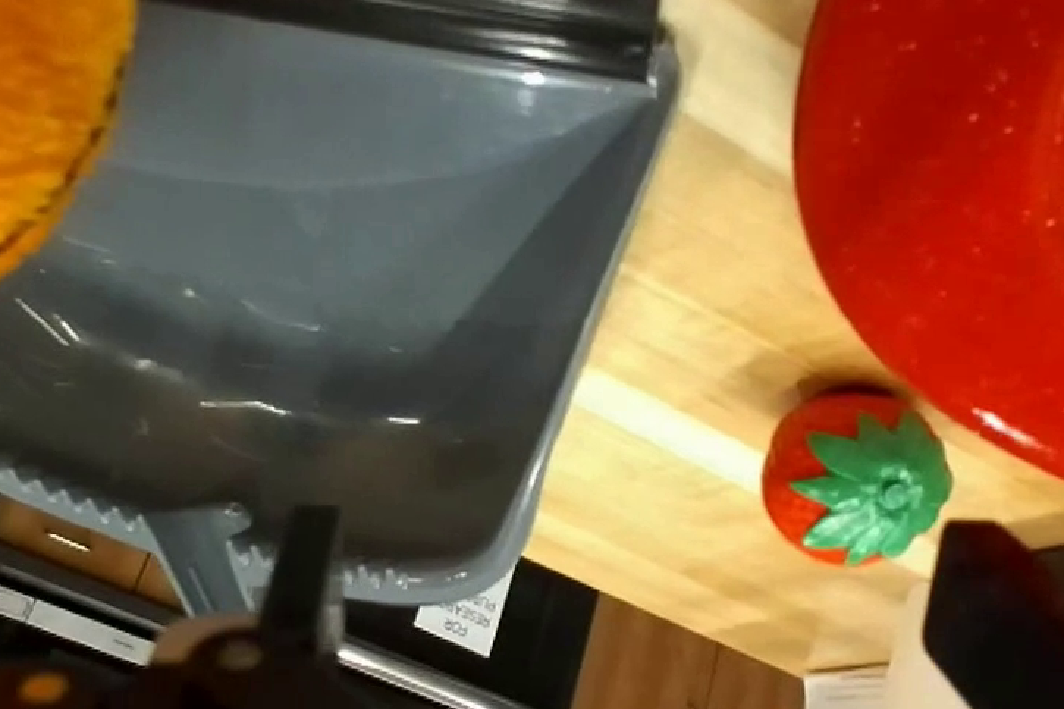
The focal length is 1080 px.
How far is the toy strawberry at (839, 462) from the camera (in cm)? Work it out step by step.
Actual size ~ 4.3 cm
Endpoints: (791, 410), (914, 541)
Size in pixels = sqrt((914 - 791)**2 + (541 - 410)**2) = 180 px
Distance from the camera = focal length * actual size / size in pixels = 1080 * 4.3 / 180 = 25.8 cm
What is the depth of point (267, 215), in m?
0.277
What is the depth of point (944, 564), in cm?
15.5
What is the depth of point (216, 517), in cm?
34.3
